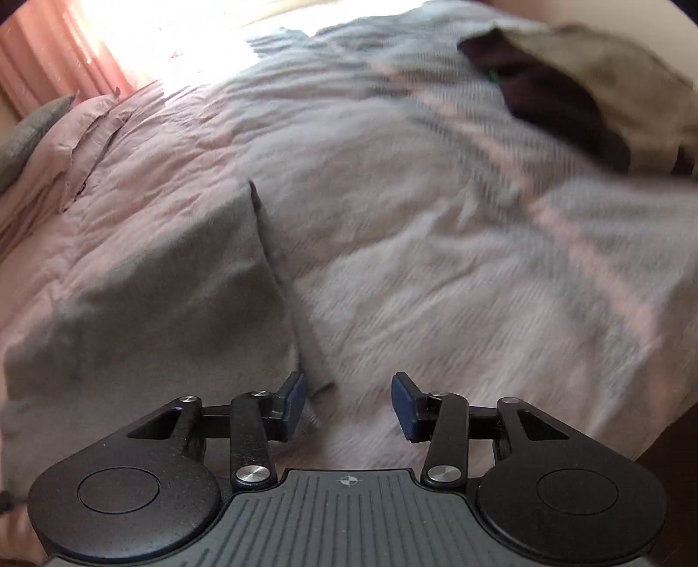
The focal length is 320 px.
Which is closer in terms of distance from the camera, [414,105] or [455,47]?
[414,105]

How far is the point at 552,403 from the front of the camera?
0.502 feet

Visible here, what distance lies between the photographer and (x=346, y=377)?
19.9 cm

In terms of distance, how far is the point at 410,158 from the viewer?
0.296 m

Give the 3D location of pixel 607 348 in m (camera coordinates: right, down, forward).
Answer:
(0.168, 0.029, 0.161)

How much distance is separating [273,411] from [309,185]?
0.817 feet

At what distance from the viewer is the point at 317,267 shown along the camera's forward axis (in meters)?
0.259

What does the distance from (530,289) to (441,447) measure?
177mm

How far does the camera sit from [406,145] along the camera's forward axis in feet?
1.001

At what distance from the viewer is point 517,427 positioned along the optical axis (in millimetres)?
72

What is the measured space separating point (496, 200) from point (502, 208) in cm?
1.0

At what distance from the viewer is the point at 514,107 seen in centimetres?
30.1

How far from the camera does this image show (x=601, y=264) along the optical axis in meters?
0.196

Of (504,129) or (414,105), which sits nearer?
(504,129)

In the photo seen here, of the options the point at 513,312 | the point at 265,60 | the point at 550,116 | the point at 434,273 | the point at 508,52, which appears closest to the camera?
the point at 513,312

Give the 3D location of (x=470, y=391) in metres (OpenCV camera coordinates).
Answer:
(0.069, 0.050, 0.171)

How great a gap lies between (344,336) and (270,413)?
4.95 inches

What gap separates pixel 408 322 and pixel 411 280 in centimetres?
3.5

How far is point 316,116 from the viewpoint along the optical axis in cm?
38.9

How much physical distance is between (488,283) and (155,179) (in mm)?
523

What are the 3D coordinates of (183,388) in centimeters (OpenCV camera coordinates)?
(-12.5, 6.5, 22.2)

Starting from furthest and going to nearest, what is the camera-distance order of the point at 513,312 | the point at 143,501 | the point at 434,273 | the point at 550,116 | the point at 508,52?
the point at 508,52, the point at 550,116, the point at 434,273, the point at 513,312, the point at 143,501

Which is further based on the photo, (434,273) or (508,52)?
(508,52)
